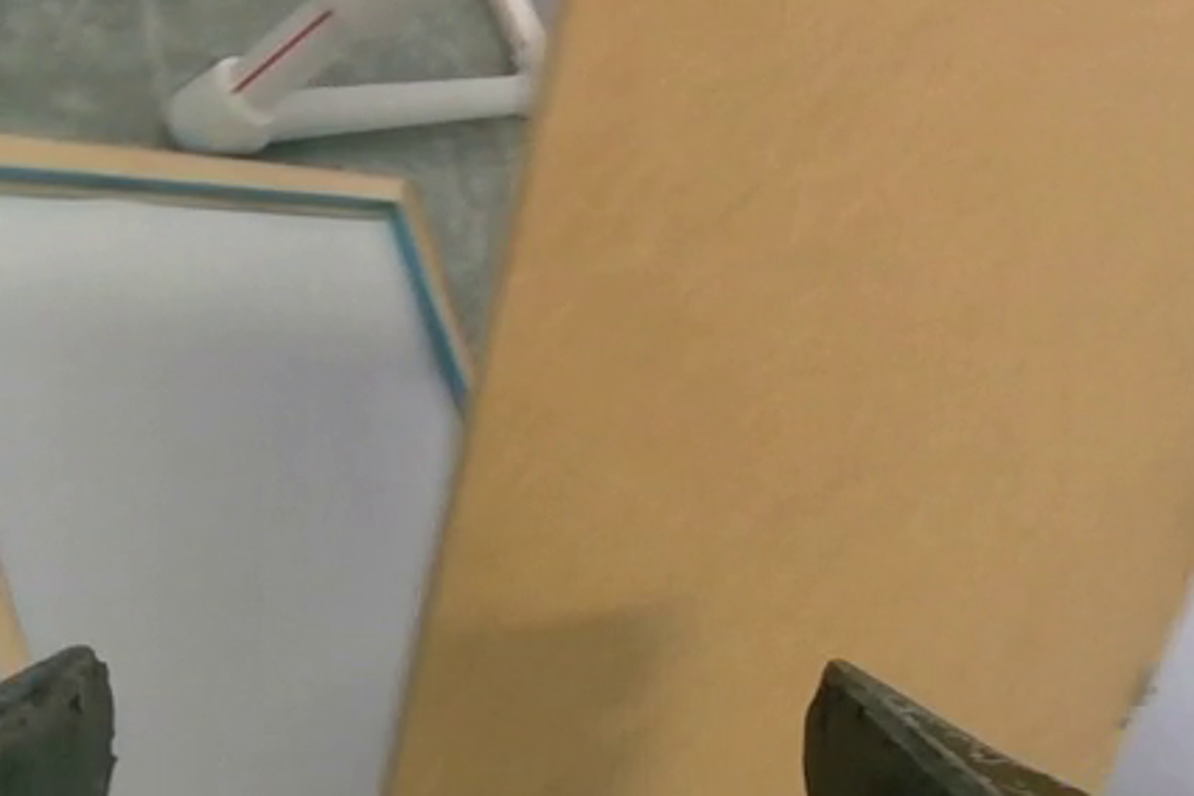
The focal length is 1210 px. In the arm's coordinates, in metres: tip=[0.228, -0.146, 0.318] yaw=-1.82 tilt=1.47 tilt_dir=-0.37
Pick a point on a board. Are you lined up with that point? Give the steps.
Board: at (968, 127)
Spot straight below the gripper: (457, 676)
Gap right in the image ≈ 0.029 m
Gap up in the image ≈ 0.073 m
Image right, in the arm's axes = (cos(yaw), sin(yaw)) = (cos(-1.82), sin(-1.82)) = (-0.247, -0.969)
Image up, in the arm's axes = (-sin(yaw), cos(yaw)) = (0.969, -0.247)
Move = gap right * image right + gap up * image up = 0.029 * (-0.247, -0.969) + 0.073 * (0.969, -0.247) = (0.064, -0.046) m
New position = tip + move = (0.228, -0.146) + (0.064, -0.046) = (0.292, -0.192) m
Length of the move = sqrt(0.064^2 + (-0.046)^2) = 0.079 m
Lined up (within 0.02 m)? 0.079 >= 0.02, so no
